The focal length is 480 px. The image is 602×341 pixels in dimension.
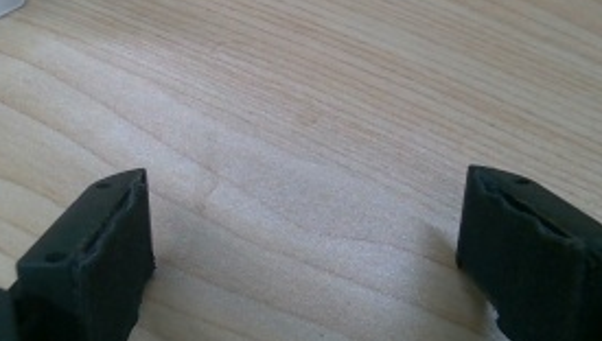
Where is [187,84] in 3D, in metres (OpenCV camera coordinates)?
(-0.032, -0.024, 0.129)

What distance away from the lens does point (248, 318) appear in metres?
0.100

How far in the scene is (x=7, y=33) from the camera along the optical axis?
13.4cm

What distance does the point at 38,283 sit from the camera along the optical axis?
5.9cm

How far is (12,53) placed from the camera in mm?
130

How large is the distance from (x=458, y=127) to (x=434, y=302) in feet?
0.157

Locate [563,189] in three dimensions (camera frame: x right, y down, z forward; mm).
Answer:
(64, 5, 121)

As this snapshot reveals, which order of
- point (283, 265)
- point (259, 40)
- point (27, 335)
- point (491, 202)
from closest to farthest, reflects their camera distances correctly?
point (27, 335), point (491, 202), point (283, 265), point (259, 40)

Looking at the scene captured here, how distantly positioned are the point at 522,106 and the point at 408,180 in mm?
41

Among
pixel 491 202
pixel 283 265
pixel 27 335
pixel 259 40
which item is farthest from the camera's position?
pixel 259 40

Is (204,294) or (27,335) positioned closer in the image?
(27,335)

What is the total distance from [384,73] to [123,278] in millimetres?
92

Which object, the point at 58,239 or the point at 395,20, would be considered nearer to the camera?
the point at 58,239

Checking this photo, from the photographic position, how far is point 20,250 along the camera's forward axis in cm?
10.2

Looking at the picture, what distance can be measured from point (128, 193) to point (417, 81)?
8.8 centimetres

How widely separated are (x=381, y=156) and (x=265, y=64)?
0.138ft

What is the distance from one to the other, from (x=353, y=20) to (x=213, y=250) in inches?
3.26

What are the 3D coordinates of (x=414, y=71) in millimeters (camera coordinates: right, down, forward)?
(32, -28, 137)

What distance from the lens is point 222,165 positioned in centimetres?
11.7

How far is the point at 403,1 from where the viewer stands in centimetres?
15.1

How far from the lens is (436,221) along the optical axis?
4.50 inches

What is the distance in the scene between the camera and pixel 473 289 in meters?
0.107

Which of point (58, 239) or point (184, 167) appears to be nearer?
point (58, 239)
